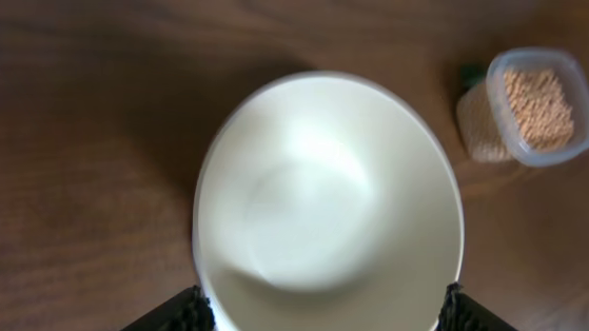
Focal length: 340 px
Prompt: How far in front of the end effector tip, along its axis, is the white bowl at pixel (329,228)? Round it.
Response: About 14 cm, forward only.

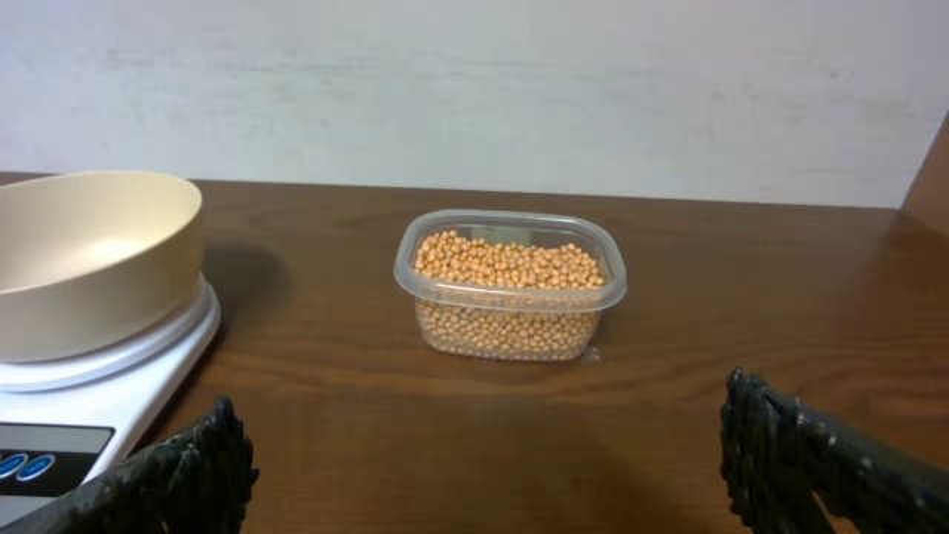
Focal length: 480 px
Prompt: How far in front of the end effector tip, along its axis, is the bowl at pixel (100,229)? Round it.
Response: About 27 cm, forward only.

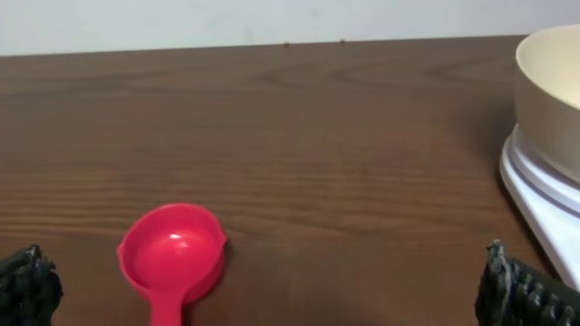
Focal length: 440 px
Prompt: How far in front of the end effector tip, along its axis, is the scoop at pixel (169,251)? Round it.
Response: About 16 cm, forward only.

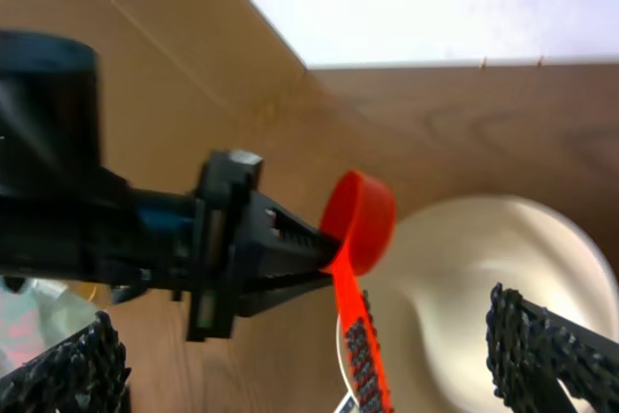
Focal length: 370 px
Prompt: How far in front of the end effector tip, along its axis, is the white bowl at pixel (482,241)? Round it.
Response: About 17 cm, forward only.

